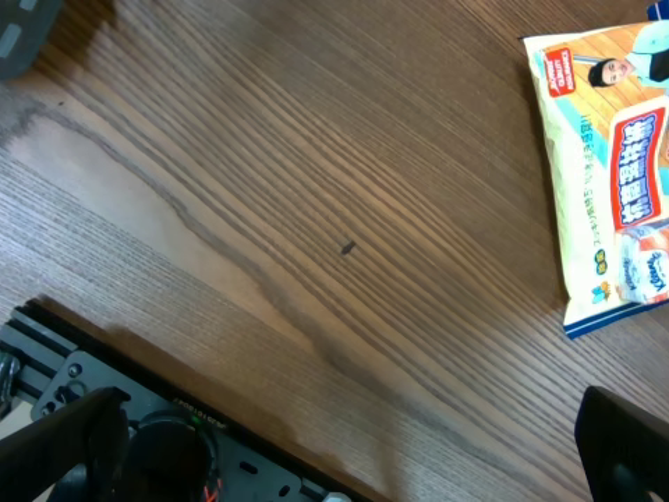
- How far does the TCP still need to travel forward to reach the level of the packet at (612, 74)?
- Around 237 millimeters to go.
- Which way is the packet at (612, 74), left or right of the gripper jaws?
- That's right.
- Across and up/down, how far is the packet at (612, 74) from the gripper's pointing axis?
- The gripper should go 167 millimeters to the right and 48 millimeters up.
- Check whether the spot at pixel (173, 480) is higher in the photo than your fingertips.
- No.
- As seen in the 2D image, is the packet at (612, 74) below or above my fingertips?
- In the 2D image, the packet at (612, 74) is above the fingertips.
